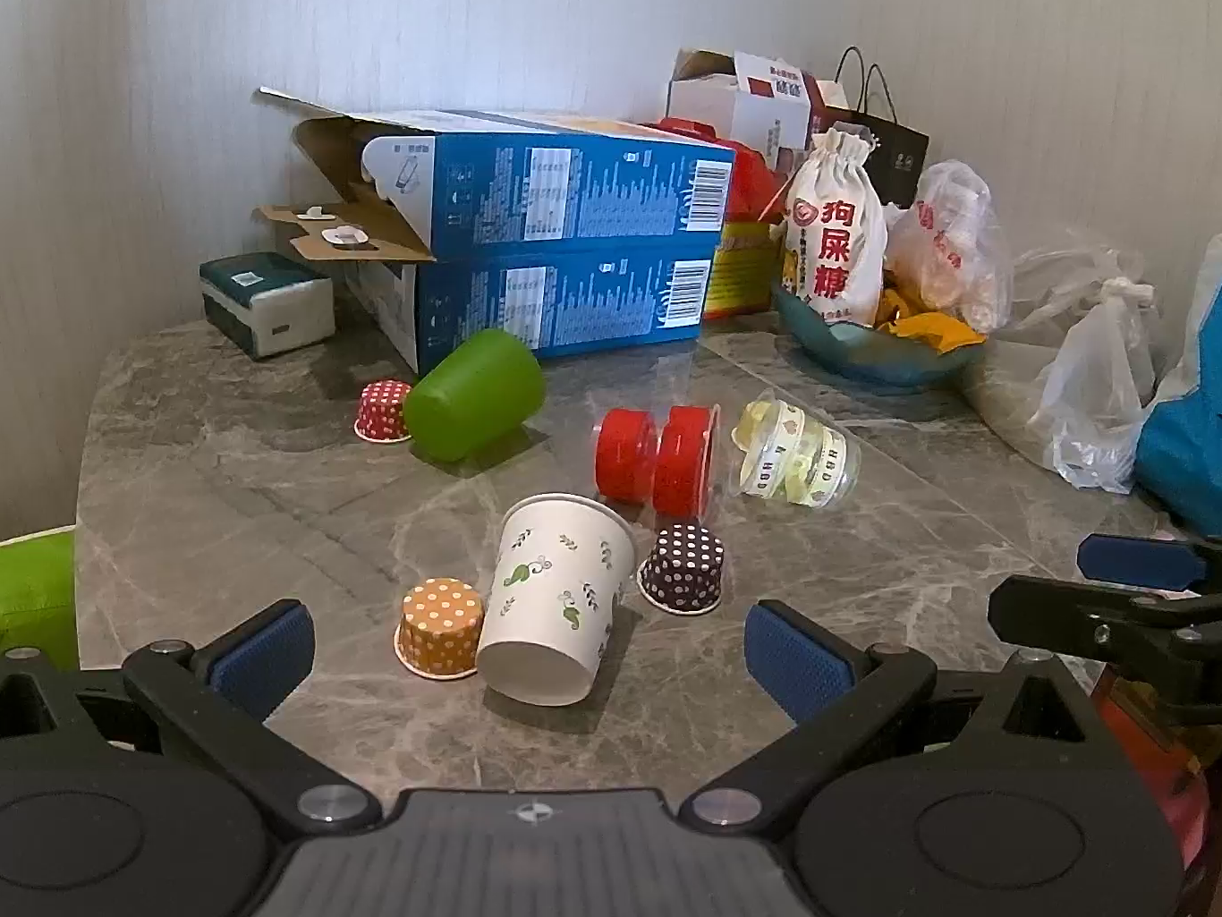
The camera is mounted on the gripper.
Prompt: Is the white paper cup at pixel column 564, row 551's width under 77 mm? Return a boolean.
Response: true

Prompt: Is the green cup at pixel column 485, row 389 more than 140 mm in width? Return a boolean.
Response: false

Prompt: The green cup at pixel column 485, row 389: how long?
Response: 99 mm

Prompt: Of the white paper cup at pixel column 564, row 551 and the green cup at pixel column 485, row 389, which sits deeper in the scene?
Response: the green cup

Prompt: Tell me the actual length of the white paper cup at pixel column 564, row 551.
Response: 97 mm

